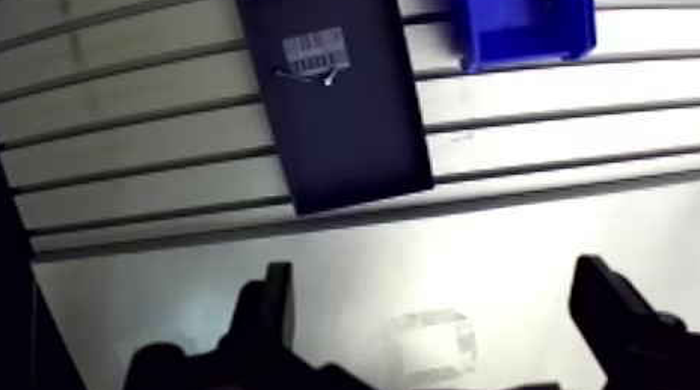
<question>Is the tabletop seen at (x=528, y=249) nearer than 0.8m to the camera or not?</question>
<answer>Yes.</answer>
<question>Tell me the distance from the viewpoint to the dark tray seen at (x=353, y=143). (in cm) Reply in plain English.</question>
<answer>The distance from the camera to the dark tray seen at (x=353, y=143) is 51.3cm.</answer>
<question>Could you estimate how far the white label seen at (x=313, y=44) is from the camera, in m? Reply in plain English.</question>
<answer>The white label seen at (x=313, y=44) lies at roughly 0.477m from the camera.</answer>
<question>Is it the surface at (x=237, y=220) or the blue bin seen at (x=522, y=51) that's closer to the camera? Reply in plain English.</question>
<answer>Of the surface at (x=237, y=220) and the blue bin seen at (x=522, y=51), the shallower in depth is the blue bin seen at (x=522, y=51).</answer>
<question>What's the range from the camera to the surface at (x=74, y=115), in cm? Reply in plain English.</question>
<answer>The surface at (x=74, y=115) lies at roughly 50.4cm from the camera.</answer>
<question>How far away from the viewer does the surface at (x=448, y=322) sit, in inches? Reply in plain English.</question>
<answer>The distance between the lens and the surface at (x=448, y=322) is 23.0in.</answer>
